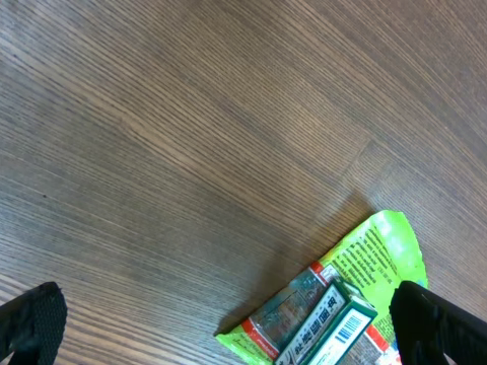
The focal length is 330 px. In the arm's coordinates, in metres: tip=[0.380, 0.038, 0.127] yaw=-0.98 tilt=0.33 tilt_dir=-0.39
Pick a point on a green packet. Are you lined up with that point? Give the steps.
Green packet: at (374, 258)
Going straight down, the gripper lands at: (172, 177)
Offset right in the image ≈ 0.158 m
Offset up in the image ≈ -0.073 m
Image right, in the arm's axes = (cos(yaw), sin(yaw)) = (cos(-0.98), sin(-0.98)) = (0.557, -0.830)
Image up, in the arm's axes = (-sin(yaw), cos(yaw)) = (0.830, 0.557)
Move = offset right · image right + offset up · image up = 0.158 · (0.557, -0.830) + (-0.073) · (0.830, 0.557) = (0.027, -0.172) m
New position = tip + move = (0.380, 0.038) + (0.027, -0.172) = (0.407, -0.134) m
Length of the move = √(0.027² + (-0.172)²) = 0.174 m
Lined up (within 0.02 m)? 0.174 ≥ 0.02, so no
